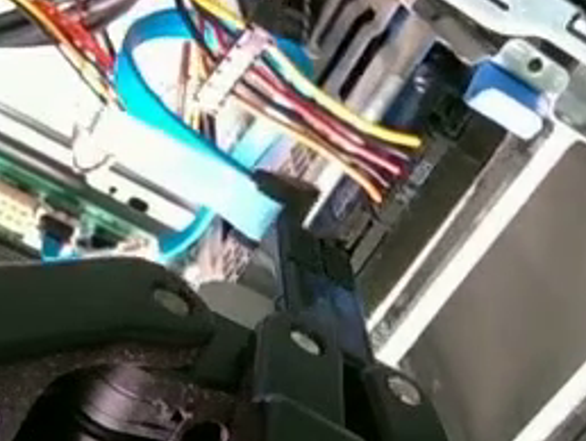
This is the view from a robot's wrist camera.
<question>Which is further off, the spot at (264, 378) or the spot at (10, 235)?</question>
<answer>The spot at (10, 235)</answer>
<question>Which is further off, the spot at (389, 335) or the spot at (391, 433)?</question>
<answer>The spot at (389, 335)</answer>
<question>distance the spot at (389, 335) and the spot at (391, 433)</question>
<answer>Approximately 0.116m</answer>
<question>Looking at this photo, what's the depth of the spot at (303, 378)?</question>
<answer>Approximately 0.112m</answer>
